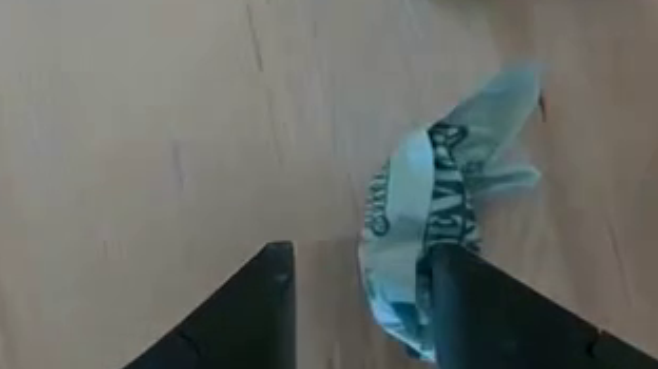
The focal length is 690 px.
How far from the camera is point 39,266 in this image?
121 millimetres

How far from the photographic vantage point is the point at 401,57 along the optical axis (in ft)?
0.433

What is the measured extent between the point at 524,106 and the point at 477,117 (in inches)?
0.39

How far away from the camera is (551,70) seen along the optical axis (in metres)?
0.134

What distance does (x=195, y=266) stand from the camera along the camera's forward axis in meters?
0.123

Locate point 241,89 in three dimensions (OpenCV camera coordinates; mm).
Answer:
(-17, -18, 128)

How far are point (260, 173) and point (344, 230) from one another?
19 mm

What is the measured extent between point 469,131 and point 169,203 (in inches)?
2.16

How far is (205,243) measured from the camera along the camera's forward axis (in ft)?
0.406

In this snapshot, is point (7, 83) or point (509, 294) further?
point (7, 83)

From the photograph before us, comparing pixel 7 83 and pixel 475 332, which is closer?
pixel 475 332

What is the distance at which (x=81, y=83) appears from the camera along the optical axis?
0.126 meters

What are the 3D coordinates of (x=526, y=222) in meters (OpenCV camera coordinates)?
(0.037, 0.007, 0.130)

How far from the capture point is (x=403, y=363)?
0.125 metres

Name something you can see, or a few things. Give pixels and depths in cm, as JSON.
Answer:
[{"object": "wrapper", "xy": [393, 294], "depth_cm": 11.1}]

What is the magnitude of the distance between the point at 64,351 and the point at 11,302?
0.013 metres

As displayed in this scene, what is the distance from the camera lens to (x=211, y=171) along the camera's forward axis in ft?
0.412
